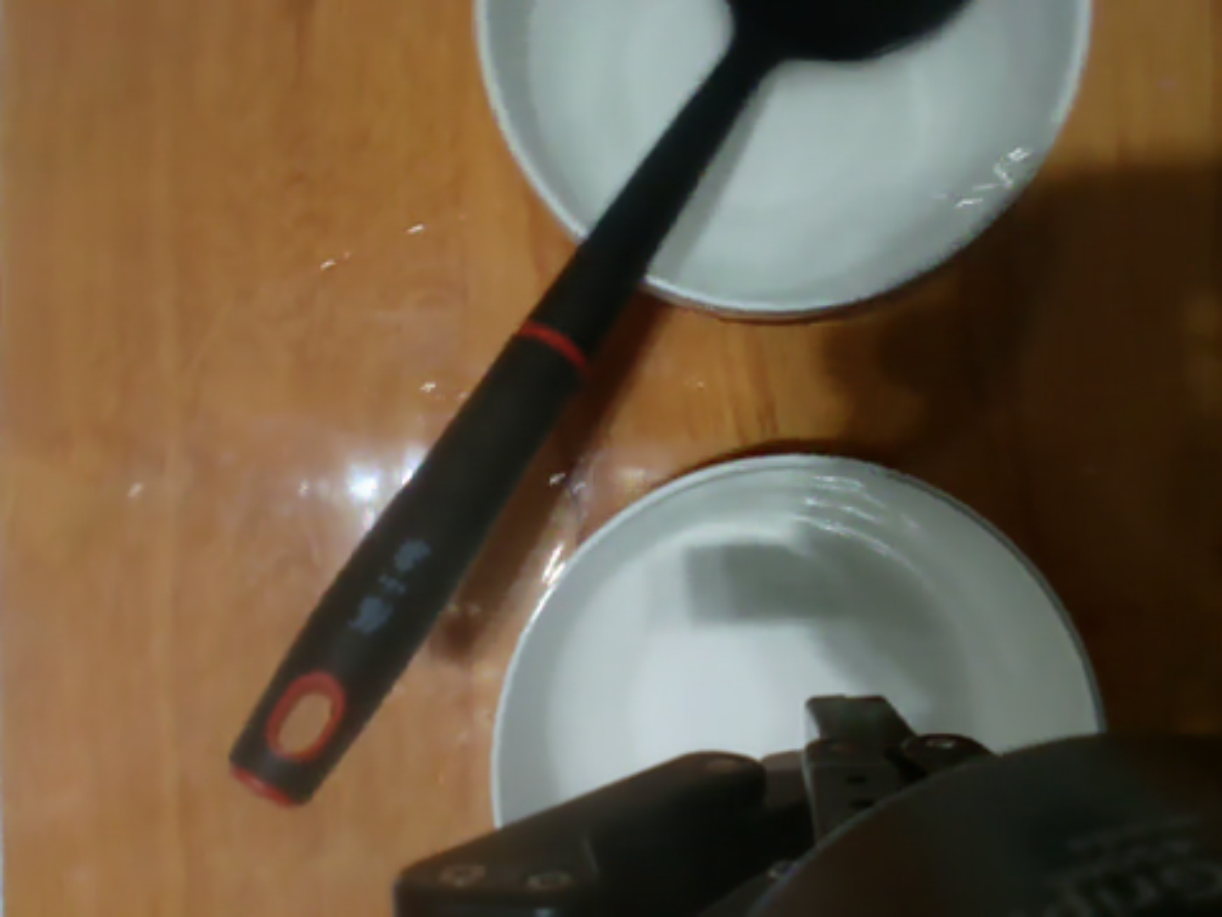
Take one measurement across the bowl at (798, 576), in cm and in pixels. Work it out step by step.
Actual span ≈ 15.8 cm
Edge pixels: (515, 658), (1042, 581)
Span in pixels = √((1042 - 515)² + (658 - 581)²) = 533 px
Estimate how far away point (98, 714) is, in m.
0.408
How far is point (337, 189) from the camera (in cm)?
41.2
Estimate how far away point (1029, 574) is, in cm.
33.9
